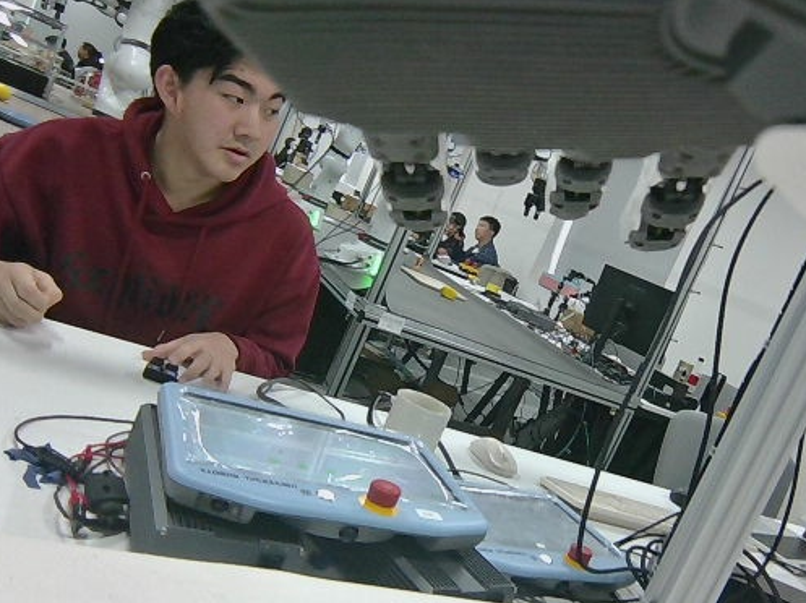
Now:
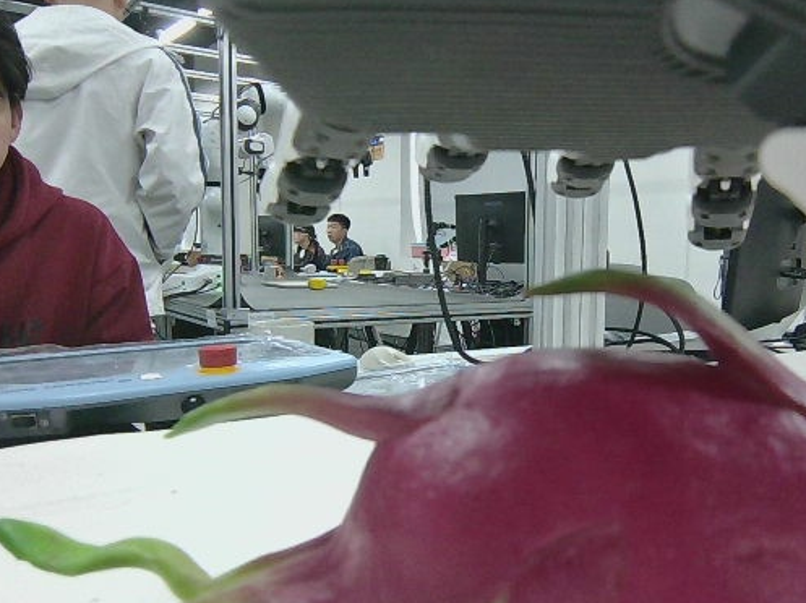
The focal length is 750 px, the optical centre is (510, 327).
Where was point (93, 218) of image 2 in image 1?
[302, 226]
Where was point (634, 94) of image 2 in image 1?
on the gripper
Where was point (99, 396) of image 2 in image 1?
[283, 506]
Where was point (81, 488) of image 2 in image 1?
out of view
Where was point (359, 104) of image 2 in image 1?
on the gripper
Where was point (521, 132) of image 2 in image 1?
on the gripper
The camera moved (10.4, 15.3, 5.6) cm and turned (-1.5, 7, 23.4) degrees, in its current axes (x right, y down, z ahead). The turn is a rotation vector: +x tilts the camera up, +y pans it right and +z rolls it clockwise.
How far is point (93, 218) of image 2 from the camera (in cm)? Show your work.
Same point in image 1: (302, 226)
Lens distortion: small
With the camera's turn undone = (302, 226) rotated by (1.5, -7, -23.4) degrees = (172, 316)
Disparity in y = 316 − 218 = 98 px
Pixels from centre = 316 − 327 = -11 px
Depth = (focal length × move down − pixels from centre × move ahead) ÷ disparity = (750 × 15.3 − (-11) × 5.6) ÷ 98 = (11475 − (-61.6)) ÷ 98 = 11536.6 ÷ 98 = 117.7 cm
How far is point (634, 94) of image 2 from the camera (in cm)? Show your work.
Same point in image 1: it moves with the camera, so can't triangulate
Depth ≈ 9.8 cm
